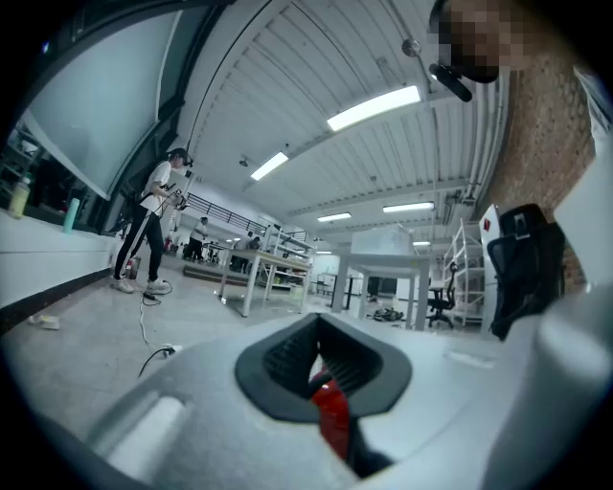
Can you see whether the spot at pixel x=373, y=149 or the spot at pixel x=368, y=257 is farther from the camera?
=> The spot at pixel x=373, y=149 is the more distant one.
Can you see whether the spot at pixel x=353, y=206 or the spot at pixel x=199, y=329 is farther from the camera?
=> The spot at pixel x=353, y=206 is the more distant one.
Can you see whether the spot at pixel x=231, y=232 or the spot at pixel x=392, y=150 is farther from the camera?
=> The spot at pixel x=231, y=232 is the more distant one.
